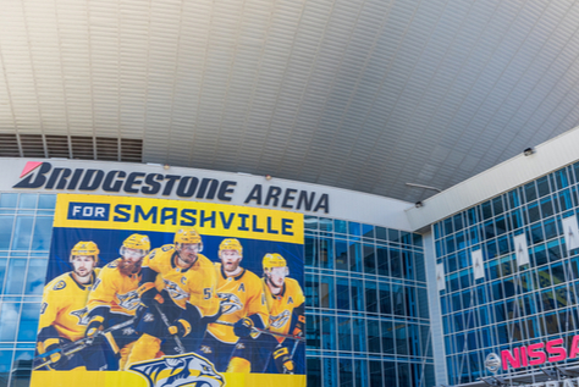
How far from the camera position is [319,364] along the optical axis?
1320 inches

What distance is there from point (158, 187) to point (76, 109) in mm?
6063

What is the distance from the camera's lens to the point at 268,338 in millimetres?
32482

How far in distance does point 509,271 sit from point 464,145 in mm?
9057

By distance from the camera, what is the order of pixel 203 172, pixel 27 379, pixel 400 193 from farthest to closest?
1. pixel 400 193
2. pixel 203 172
3. pixel 27 379

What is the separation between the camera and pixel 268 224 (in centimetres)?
3477

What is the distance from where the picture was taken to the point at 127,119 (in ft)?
114

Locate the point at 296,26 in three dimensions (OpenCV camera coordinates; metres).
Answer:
(0.36, -8.48, 31.75)

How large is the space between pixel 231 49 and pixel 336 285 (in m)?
14.2

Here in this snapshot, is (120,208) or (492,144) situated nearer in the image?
(120,208)

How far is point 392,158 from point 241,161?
936 cm

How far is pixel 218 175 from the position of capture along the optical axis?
34.8 meters

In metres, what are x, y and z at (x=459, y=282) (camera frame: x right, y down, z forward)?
(9.99, 5.22, 36.41)

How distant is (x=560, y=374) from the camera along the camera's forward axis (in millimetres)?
27401

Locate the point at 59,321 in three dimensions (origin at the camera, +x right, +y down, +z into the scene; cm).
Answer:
(-1104, 616, 3042)

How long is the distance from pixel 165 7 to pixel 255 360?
1804cm

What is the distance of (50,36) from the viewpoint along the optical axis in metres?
31.0

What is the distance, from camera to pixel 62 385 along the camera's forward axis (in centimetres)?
2928

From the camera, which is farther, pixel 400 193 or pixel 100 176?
pixel 400 193

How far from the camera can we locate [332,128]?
3663 cm

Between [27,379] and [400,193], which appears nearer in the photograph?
[27,379]

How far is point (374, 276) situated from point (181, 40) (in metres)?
17.2

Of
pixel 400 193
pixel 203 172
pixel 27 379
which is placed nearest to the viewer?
pixel 27 379
